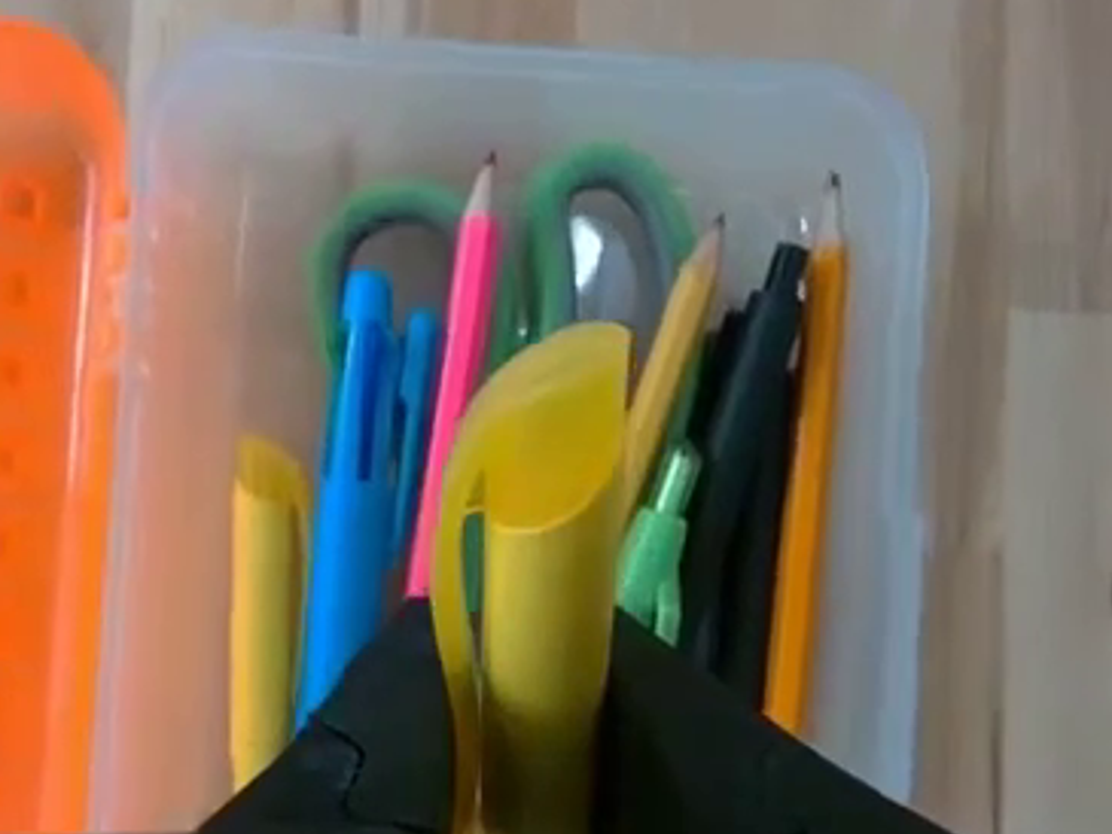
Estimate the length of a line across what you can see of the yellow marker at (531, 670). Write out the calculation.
True size ≈ 1.4 cm
Edges: (444, 663), (605, 677)
Size in the image = √((605 − 444)² + (677 − 663)²) = 162 px
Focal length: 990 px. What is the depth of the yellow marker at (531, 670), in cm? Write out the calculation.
Distance = focal length × true size ÷ size in the image = 990 × 1.4 ÷ 162 = 8.6 cm
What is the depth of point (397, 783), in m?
0.067
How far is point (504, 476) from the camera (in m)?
0.080
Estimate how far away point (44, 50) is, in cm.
19.4
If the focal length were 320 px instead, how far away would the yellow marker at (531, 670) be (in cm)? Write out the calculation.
Distance = focal length × true size ÷ size in the image = 320 × 1.4 ÷ 162 = 2.8 cm
